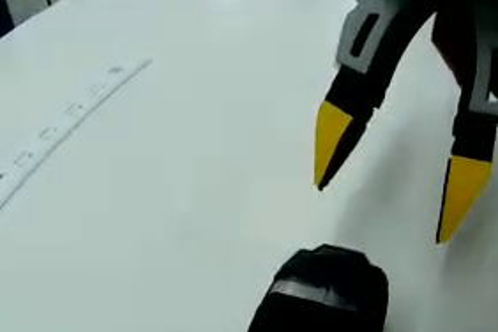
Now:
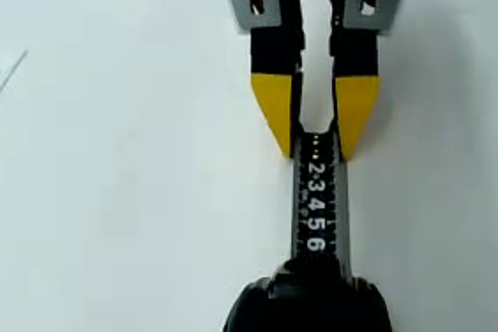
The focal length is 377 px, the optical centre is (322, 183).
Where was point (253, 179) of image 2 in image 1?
[320, 210]
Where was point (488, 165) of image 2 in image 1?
out of view
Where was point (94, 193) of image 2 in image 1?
[191, 186]
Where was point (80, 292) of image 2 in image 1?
[158, 253]
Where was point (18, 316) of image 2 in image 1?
[95, 256]
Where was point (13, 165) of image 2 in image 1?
[123, 143]
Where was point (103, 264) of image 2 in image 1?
[184, 238]
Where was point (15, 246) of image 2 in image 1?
[109, 204]
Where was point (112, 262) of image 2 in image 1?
[192, 239]
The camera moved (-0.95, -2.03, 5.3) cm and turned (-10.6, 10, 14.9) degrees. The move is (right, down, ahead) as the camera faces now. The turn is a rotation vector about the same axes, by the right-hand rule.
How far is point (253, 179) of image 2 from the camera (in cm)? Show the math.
Same point in image 1: (320, 210)
Lens distortion: small
With the camera's turn undone = (320, 210) rotated by (10.6, -10, -14.9) degrees = (252, 149)
Shift in y = 149 - 179 = -30 px
Pixels from centre = 149 - 183 = -34 px
Depth = (focal length · move down - pixels from centre · move ahead) / shift = (377 · (-2.03) - (-34) · 5.3) / (-30) = (-765.31 - (-180.2)) / (-30) = -585.11 / (-30) = 19.5 cm
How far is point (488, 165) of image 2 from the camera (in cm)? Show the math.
Same point in image 1: out of view, so can't triangulate
Estimated depth ≈ 20.0 cm
